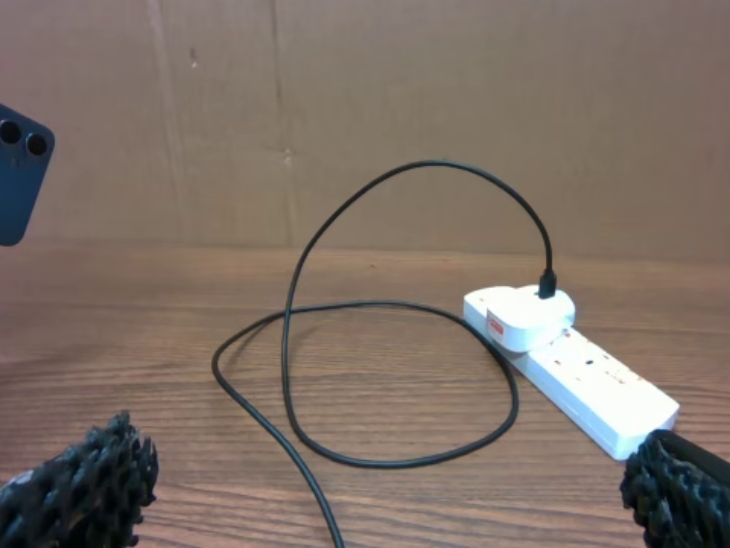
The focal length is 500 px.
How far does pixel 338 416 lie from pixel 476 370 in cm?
12.4

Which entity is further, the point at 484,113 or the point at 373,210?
the point at 373,210

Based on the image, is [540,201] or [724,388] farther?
[540,201]

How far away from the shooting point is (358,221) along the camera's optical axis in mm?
630

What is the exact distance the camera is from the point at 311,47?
54.9 cm

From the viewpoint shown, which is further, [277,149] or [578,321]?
[277,149]

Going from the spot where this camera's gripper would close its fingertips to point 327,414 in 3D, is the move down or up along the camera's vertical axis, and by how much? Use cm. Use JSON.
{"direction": "down", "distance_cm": 7.1}

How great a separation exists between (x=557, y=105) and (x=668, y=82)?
11.8cm

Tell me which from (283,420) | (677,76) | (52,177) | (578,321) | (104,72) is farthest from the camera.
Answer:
(52,177)

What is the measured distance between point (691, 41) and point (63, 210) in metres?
0.784

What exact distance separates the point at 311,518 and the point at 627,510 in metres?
0.190

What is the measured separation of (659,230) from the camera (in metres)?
0.577

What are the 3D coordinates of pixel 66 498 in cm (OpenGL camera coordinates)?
(-4.2, -3.2, -7.3)

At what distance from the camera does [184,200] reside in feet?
2.137

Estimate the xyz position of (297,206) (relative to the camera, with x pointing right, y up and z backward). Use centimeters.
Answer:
(-8.4, 8.6, -63.2)

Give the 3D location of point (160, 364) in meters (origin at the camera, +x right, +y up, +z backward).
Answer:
(-0.175, -0.078, -0.437)

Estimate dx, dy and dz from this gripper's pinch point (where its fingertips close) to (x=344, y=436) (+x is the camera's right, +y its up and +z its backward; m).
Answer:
(-0.021, -0.080, -0.257)

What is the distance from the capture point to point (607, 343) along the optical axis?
43.6 cm

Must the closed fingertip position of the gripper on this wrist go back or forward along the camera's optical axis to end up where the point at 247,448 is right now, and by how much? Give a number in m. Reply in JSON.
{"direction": "forward", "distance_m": 0.251}

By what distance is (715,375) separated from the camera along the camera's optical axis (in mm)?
390

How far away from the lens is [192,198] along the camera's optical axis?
64.9 centimetres

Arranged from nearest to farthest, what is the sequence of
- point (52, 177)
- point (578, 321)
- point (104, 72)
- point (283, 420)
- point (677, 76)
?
point (283, 420), point (578, 321), point (677, 76), point (104, 72), point (52, 177)

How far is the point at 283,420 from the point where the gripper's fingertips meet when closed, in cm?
29.1

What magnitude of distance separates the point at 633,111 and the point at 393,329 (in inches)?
14.21

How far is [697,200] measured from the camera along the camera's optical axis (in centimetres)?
55.5

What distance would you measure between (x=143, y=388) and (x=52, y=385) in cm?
7.6

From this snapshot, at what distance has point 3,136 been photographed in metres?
0.279
